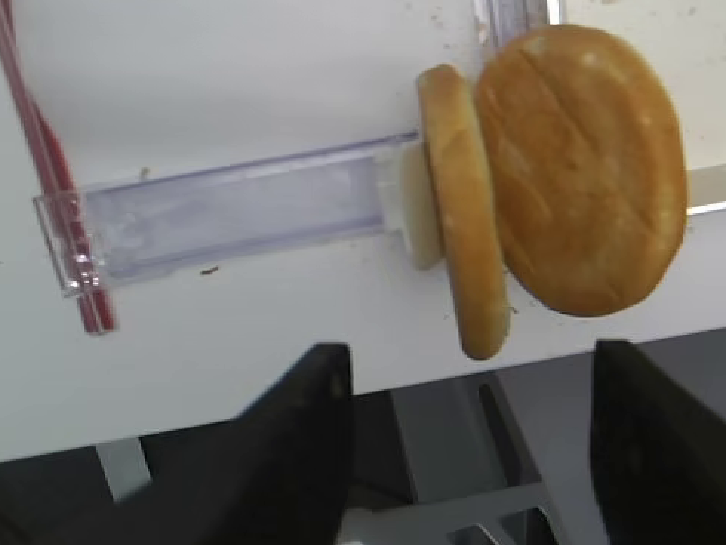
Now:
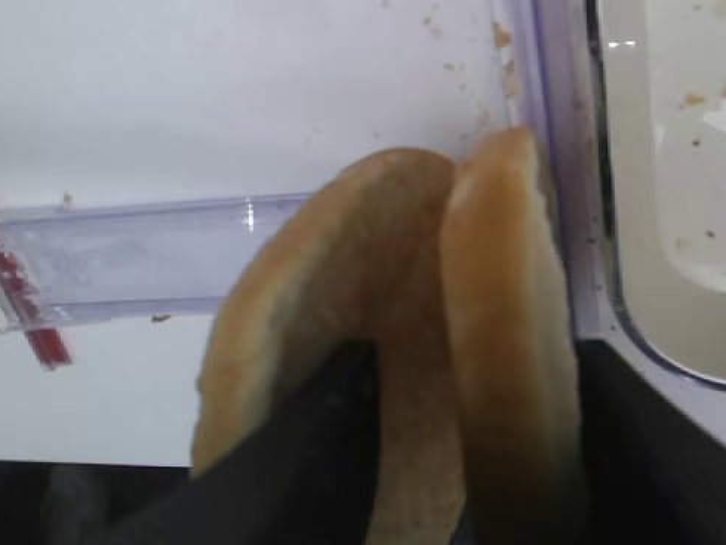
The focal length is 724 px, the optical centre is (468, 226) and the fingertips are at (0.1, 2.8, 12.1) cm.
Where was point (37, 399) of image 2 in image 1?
[85, 367]
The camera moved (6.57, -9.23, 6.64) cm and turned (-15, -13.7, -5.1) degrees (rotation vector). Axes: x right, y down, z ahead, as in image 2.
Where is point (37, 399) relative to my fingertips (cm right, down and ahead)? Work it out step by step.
Same point in image 1: (85, 367)
Lens distortion: small
With the camera's turn undone = (85, 367) rotated by (15, 13.7, 5.1) degrees = (287, 147)
Shift in y = 147 - 399 = -252 px
Pixels from centre = 147 - 226 = -79 px
Depth = (focal length × move down - pixels from centre × move ahead) / shift = (724 × (-9.23) - (-79) × 6.64) / (-252) = (-6682.52 - (-524.56)) / (-252) = -6157.96 / (-252) = 24.4 cm
Right of the camera = (x - centre x) × depth / focal length = (37 - 468) × 24.4 / 724 = -14.5 cm
Down from the camera = (y - centre y) × depth / focal length = (399 - 226) × 24.4 / 724 = 5.8 cm
Offset = (right, down, depth) - fingertips = (-14.5, 5.8, 24.4) - (0.1, 2.8, 12.1) = (-14.6, 3.0, 12.3) cm
Between the fingers? no
